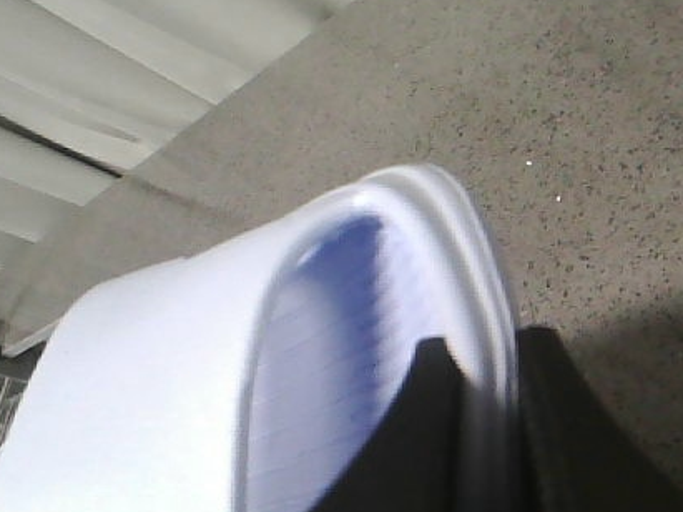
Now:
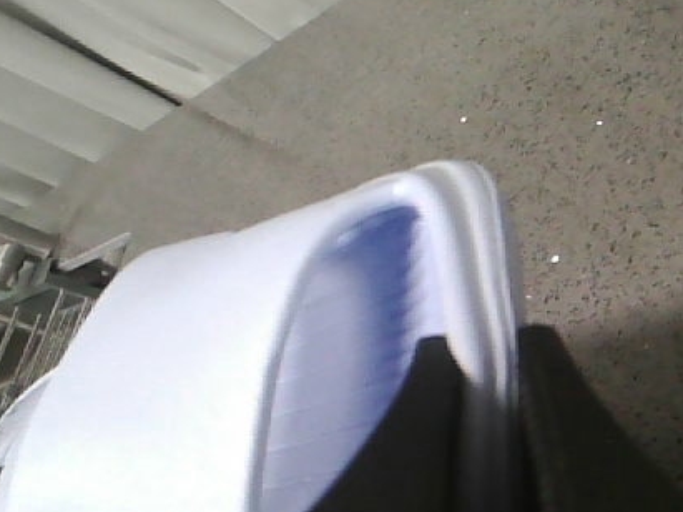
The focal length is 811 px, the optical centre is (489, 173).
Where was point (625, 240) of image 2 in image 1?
[560, 274]
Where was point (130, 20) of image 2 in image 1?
[63, 96]
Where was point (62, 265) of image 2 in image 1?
[6, 351]
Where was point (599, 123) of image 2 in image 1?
[528, 163]
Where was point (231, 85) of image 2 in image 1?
[171, 153]
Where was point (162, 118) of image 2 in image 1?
[102, 192]
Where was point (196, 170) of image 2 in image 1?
[140, 241]
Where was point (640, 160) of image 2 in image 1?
[569, 196]
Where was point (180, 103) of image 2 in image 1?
[120, 175]
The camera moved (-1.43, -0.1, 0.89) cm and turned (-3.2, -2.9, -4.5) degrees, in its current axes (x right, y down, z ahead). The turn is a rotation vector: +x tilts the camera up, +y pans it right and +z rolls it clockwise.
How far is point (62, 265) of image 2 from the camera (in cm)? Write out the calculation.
Same point in image 1: (6, 351)
Lens distortion: small
Without the rotation = (6, 351) rotated by (3.2, 2.9, 4.5) degrees = (54, 265)
Parallax in x = 54 - 62 = -8 px, too small to triangulate
Depth ≈ 109.2 cm
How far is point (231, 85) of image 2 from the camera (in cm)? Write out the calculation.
Same point in image 1: (171, 153)
Lens distortion: small
Without the rotation = (171, 153) rotated by (3.2, 2.9, 4.5) degrees = (221, 85)
Parallax in x = 221 - 231 = -10 px
Pixels from centre = 221 - 489 = -268 px
Depth = (focal length · move right - pixels from centre · move ahead) / parallax = (811 · (-1.43) - (-268) · 0.89) / (-10) = (-1159.73 - (-238.52)) / (-10) = -921.21 / (-10) = 92.1 cm
